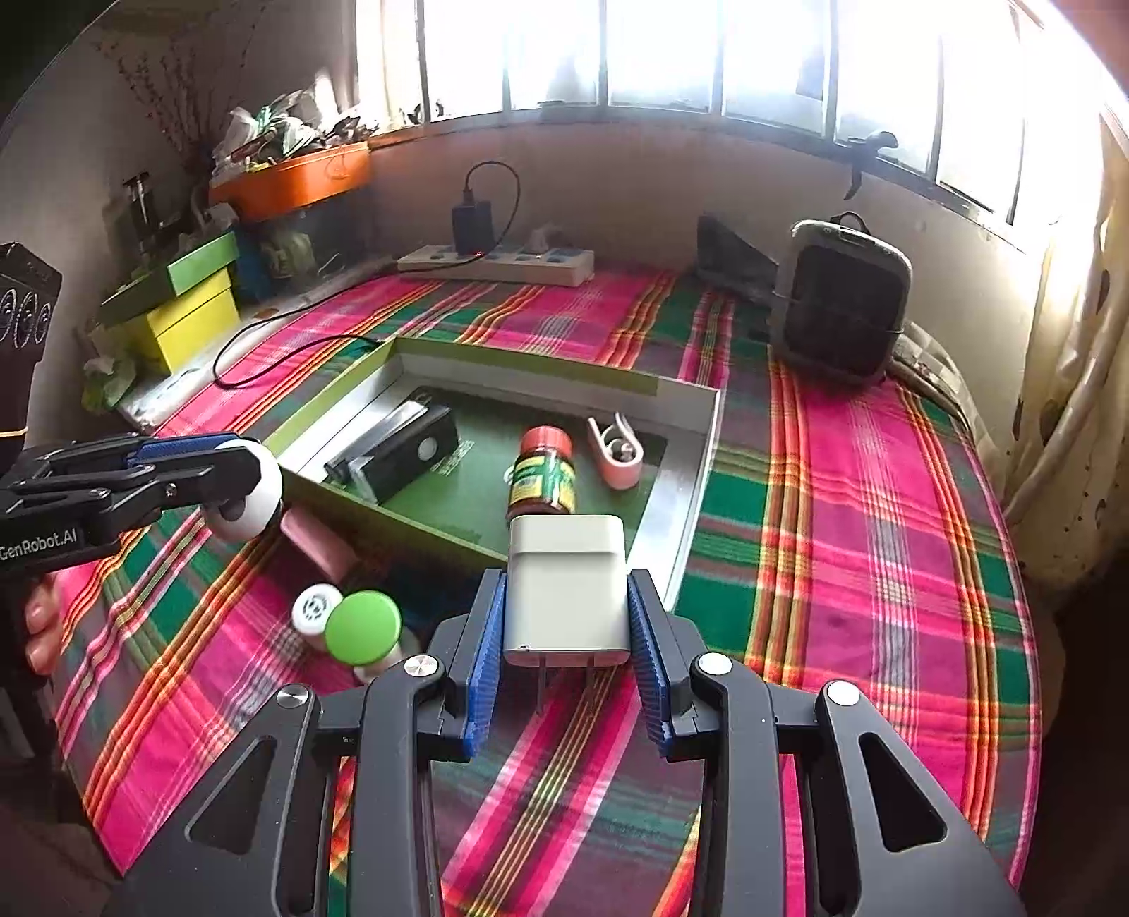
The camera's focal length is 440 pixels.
Estimate the camera's range to the pink block at (318, 543). I need it in m.
Answer: 0.187 meters
Is the plaid cloth at (883, 494) nearer the camera than the white plug adapter at (569, 589), or is it the reverse?
Answer: the white plug adapter
What would you say the width of the white plug adapter at (569, 589) is in m?
Answer: 0.031 meters
